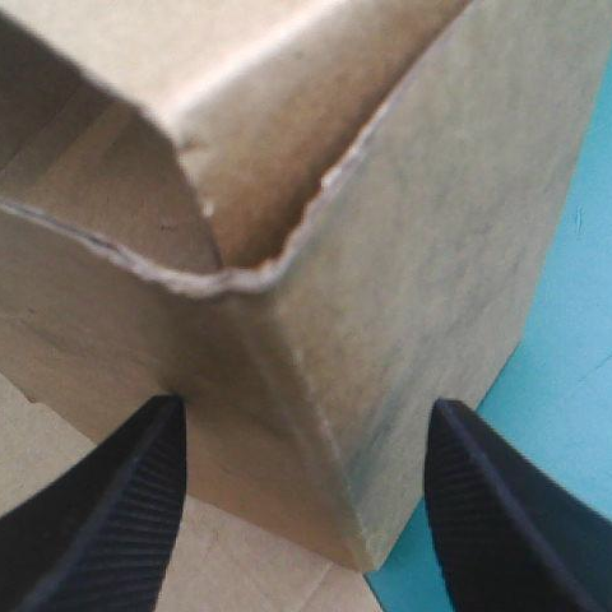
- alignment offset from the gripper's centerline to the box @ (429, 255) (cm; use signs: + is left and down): (-2.1, -3.8)
